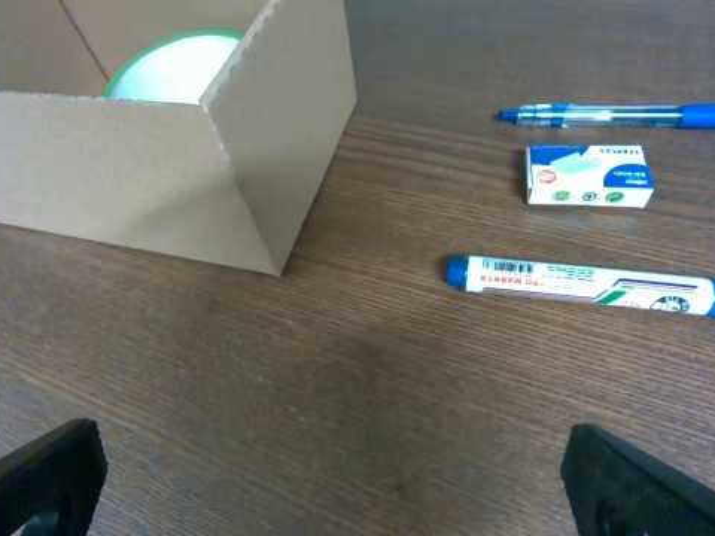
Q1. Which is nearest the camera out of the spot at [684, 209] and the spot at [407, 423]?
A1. spot at [407, 423]

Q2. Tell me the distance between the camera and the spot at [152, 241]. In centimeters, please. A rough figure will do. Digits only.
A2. 24

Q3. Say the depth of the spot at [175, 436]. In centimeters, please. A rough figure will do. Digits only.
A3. 20

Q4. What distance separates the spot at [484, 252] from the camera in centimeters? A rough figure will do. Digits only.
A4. 23

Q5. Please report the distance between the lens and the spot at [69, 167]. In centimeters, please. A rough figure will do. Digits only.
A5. 20

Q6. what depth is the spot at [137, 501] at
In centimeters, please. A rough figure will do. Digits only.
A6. 19

